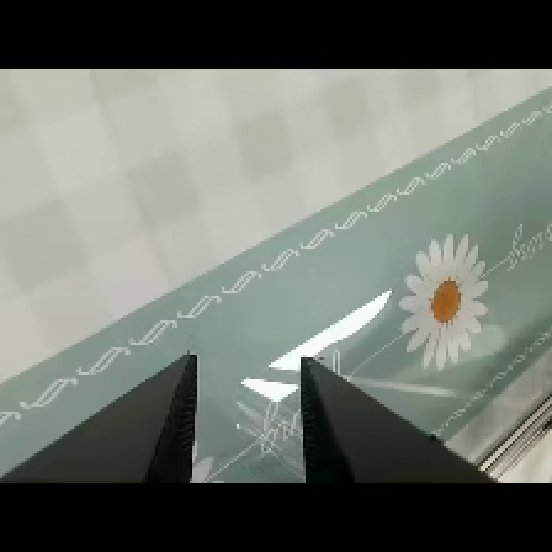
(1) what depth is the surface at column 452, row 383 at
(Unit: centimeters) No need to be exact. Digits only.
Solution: 55
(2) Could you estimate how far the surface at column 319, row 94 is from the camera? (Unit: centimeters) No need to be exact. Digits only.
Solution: 40
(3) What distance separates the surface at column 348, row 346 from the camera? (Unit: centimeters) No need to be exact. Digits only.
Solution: 46
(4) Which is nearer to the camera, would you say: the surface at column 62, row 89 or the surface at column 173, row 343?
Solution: surface at column 62, row 89
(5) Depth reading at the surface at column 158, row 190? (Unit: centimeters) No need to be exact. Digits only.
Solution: 35
